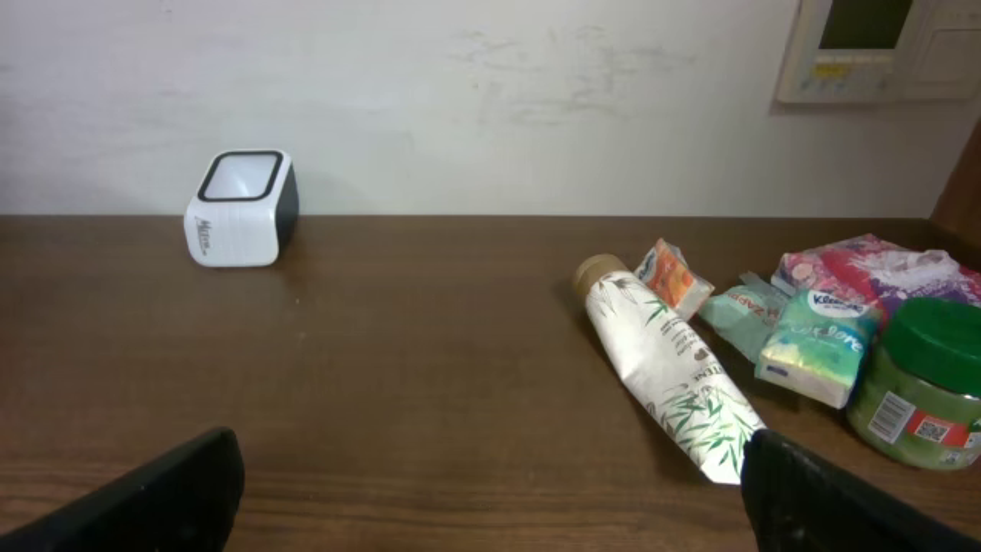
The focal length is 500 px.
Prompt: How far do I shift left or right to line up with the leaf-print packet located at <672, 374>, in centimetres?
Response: Estimate: 12.1 centimetres to the right.

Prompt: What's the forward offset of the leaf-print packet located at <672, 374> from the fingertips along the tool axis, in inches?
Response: 7.8 inches from the fingertips.

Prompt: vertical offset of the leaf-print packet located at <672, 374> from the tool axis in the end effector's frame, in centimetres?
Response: It's 12.4 centimetres down in the gripper's frame.

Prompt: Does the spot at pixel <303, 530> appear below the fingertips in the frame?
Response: Yes.

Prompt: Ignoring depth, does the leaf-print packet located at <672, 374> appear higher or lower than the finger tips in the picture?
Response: In the picture, the leaf-print packet located at <672, 374> appears higher than the finger tips.

